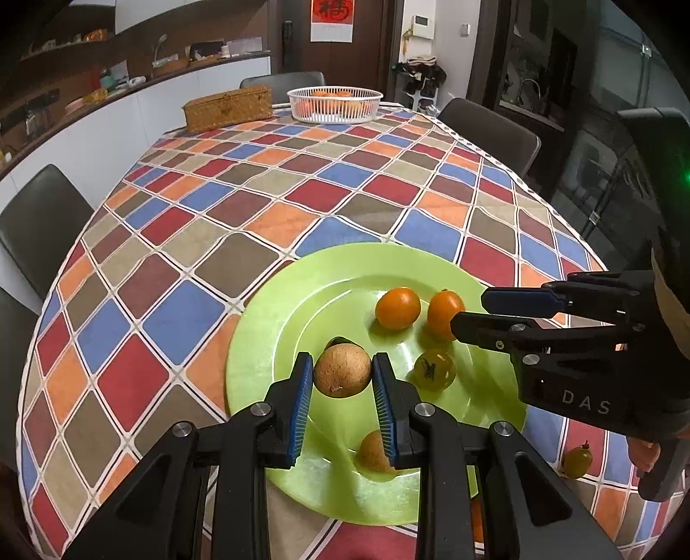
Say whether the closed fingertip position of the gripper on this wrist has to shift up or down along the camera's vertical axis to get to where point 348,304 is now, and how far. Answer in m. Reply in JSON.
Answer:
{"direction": "up", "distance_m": 0.026}

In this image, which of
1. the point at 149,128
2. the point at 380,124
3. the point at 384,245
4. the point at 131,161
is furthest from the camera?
the point at 149,128

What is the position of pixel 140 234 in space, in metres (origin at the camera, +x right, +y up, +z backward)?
(-0.273, 0.080, -0.277)

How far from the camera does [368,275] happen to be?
0.223m

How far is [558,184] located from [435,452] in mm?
1523

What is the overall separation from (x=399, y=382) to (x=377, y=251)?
154 mm

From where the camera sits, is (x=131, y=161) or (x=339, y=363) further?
(x=131, y=161)

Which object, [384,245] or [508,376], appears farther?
[384,245]

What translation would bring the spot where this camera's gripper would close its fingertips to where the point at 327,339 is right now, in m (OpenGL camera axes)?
(-0.010, 0.001, -0.061)

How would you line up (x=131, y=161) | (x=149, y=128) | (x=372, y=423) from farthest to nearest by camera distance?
(x=149, y=128) > (x=131, y=161) > (x=372, y=423)

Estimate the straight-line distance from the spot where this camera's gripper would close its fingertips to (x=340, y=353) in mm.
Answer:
15

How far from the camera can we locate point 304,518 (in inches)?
4.58

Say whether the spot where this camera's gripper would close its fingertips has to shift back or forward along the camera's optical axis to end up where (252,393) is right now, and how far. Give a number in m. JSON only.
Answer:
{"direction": "forward", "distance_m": 0.021}

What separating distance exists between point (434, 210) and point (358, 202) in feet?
0.326

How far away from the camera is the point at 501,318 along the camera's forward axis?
116mm

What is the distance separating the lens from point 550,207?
0.374 meters

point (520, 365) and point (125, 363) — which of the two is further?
point (125, 363)

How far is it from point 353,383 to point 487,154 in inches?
25.13

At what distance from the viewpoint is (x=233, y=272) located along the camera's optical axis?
0.237 metres

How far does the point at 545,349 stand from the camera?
85 millimetres

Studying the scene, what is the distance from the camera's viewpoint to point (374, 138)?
492 mm

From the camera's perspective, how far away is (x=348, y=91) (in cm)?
64.8

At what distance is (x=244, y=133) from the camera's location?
1.703ft

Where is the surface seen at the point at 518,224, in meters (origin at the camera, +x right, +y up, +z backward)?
(0.262, 0.102, -0.322)

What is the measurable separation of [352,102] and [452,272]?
0.529 metres

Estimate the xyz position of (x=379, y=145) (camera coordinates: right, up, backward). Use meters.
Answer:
(0.074, 0.294, -0.465)

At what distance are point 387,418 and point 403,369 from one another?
0.338ft
